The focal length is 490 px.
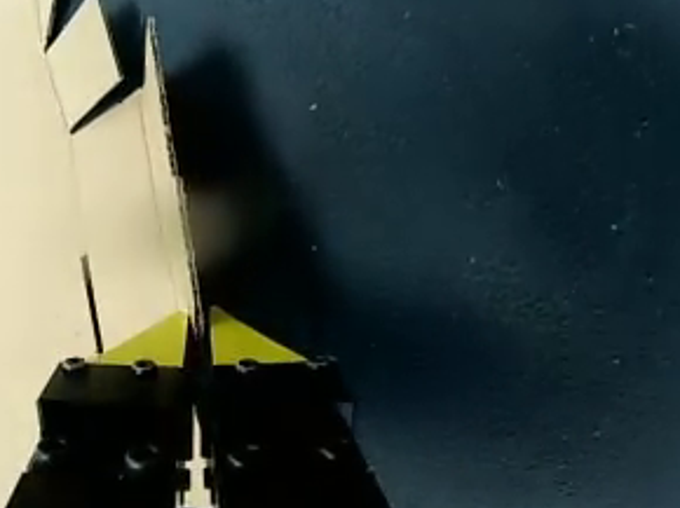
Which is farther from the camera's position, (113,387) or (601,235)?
(601,235)

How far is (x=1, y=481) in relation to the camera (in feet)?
0.61

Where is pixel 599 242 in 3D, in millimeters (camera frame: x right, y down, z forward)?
(67, 1, 115)

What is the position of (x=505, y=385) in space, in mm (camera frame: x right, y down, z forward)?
(46, 36, 126)

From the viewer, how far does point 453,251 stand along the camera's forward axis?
0.13m

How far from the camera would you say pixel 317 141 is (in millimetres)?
134

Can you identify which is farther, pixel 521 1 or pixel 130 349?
pixel 521 1

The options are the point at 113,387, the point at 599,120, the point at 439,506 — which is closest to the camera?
the point at 113,387

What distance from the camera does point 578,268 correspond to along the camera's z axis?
0.386ft

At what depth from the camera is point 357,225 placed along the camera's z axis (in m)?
0.13

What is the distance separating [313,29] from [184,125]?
5.1 cm

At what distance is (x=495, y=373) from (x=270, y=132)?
0.09 m

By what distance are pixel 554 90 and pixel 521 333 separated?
6.1 cm

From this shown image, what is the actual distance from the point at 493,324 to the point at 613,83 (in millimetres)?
68

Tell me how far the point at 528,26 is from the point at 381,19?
0.04 metres

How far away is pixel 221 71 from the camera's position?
140mm

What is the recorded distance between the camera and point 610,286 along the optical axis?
11.5 centimetres

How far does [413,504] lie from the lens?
0.14 meters

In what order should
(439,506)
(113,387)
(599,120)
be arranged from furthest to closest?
(439,506), (599,120), (113,387)

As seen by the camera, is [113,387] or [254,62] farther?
[254,62]

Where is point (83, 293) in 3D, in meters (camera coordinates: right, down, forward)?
(-0.088, 0.017, 0.158)

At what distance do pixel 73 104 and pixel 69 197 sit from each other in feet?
0.12

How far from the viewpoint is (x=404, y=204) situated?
0.424ft
